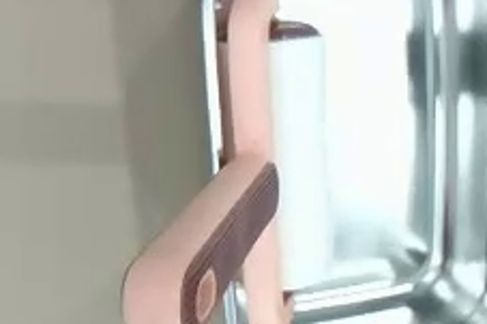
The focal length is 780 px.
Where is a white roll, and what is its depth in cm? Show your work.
Pixel: (297, 56)
Edge pixels: (296, 38), (308, 286)
Size in the image = √((308 − 296)² + (286 − 38)²) = 248 px
Real size ≈ 9.8 cm
Depth = focal length × real size ÷ size in the image = 780 × 9.8 ÷ 248 = 30.8 cm
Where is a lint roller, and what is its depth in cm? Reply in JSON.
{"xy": [224, 239], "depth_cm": 21.0}
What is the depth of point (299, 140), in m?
0.293
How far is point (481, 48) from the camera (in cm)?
31.3
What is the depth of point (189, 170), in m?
0.336
